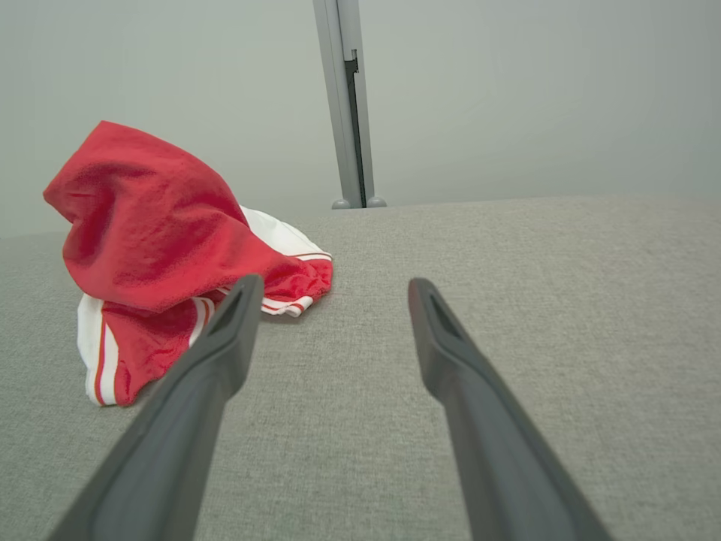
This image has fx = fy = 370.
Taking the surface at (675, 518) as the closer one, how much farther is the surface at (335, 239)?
8.2 inches.
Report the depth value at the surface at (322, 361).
9.2 inches.
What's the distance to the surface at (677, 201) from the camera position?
14.8 inches.
